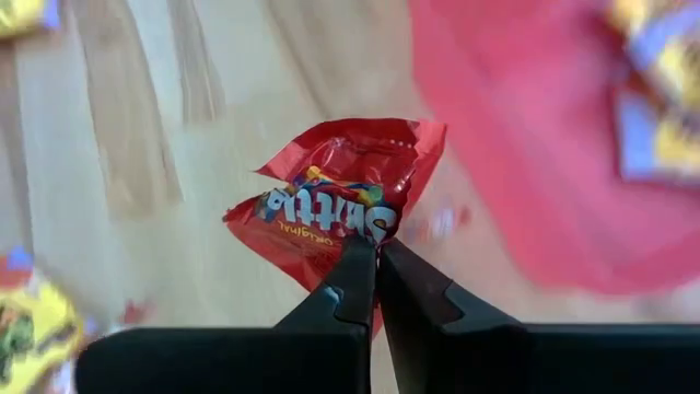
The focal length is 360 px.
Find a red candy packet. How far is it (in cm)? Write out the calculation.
Position in the image: (356, 165)
Edges: (279, 266), (388, 118)
Size in pixels = √((388 - 279)² + (266 - 118)²) = 184 px
Real size ≈ 6.1 cm
Depth = focal length · real size / size in pixels = 360 · 6.1 / 184 = 11.9 cm
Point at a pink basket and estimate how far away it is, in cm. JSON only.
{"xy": [518, 60], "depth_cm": 24.8}
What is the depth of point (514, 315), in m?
0.186
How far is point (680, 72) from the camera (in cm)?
20.8
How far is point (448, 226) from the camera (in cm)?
20.5
